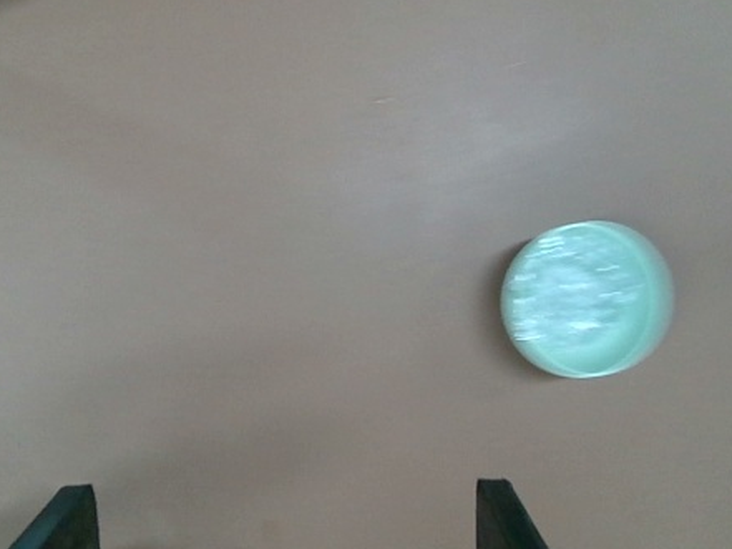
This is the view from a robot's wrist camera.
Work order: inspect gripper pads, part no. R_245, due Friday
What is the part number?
R_245
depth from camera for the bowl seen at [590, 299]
23.5 inches.
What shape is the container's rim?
Round
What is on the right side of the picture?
It is a pale green cup or bowl with something shiny and clear or whitish inside.
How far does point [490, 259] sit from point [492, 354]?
3.5 inches.
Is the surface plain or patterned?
Plain
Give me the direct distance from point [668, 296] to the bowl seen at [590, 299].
3.3 inches.
